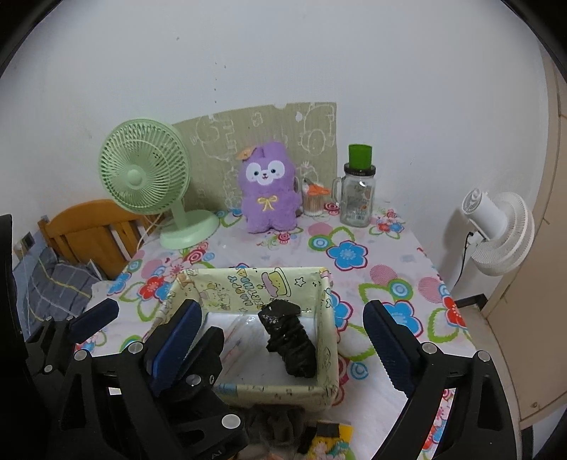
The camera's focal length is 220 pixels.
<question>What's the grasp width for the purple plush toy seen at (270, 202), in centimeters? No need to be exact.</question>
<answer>12 cm or so.</answer>
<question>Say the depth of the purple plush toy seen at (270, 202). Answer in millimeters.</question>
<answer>I'd say 476 mm.</answer>
